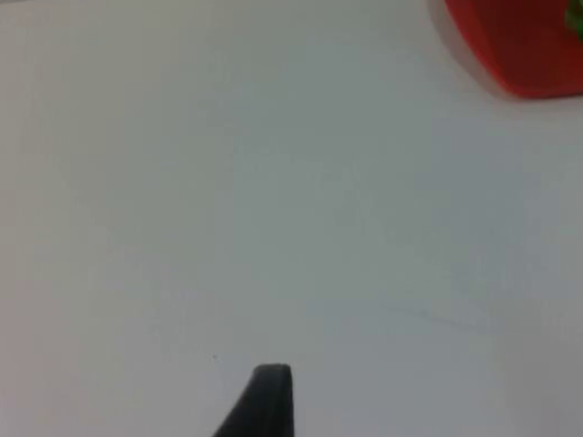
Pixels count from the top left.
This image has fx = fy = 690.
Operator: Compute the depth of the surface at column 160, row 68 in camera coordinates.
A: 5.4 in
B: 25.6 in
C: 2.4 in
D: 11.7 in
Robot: B
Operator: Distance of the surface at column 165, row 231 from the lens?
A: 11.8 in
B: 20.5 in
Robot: B
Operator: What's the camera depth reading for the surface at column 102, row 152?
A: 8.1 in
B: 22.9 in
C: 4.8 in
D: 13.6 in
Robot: B
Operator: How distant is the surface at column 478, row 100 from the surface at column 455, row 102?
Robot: 0.7 in
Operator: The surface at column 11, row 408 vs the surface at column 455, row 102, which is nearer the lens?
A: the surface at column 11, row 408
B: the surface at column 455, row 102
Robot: A
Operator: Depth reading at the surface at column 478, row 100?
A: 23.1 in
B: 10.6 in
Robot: A
